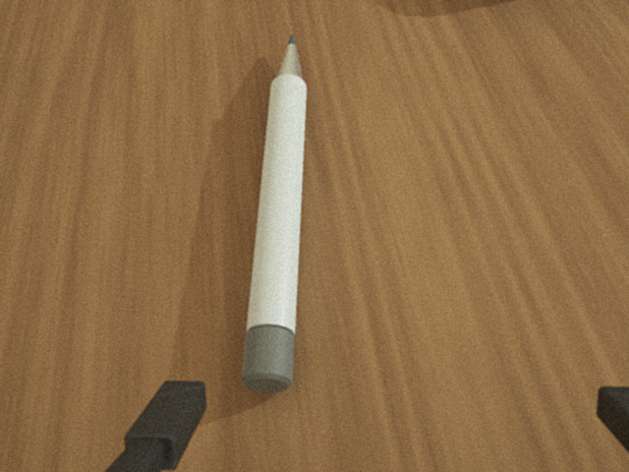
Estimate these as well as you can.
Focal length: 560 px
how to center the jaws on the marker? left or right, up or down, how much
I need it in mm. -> 31mm left and 26mm up
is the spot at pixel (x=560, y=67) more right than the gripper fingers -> yes
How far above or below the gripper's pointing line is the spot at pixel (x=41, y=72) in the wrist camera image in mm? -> 81mm up
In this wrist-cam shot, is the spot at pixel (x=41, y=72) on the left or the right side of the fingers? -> left
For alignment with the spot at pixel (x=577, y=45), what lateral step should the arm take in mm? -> 72mm right
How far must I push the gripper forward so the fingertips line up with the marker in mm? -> 48mm
